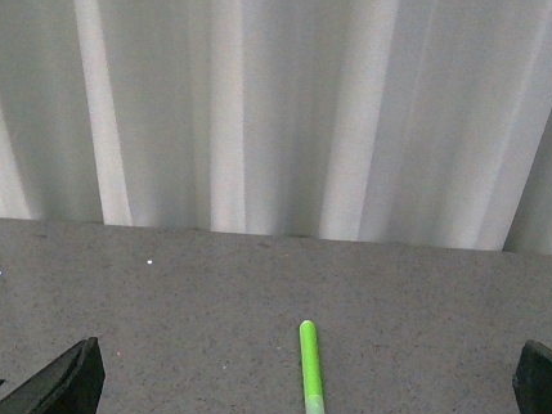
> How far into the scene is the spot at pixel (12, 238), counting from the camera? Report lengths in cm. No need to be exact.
About 63 centimeters from the camera.
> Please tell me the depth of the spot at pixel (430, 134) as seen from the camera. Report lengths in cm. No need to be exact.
Around 65 centimeters.
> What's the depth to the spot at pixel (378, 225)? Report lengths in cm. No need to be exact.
The spot at pixel (378, 225) sits about 68 centimeters away.
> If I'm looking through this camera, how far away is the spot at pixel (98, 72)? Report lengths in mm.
I'd estimate 565 millimeters.
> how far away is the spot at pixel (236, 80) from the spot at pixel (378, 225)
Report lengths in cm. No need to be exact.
I'd say 26 centimeters.
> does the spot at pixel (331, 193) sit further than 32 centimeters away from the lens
yes
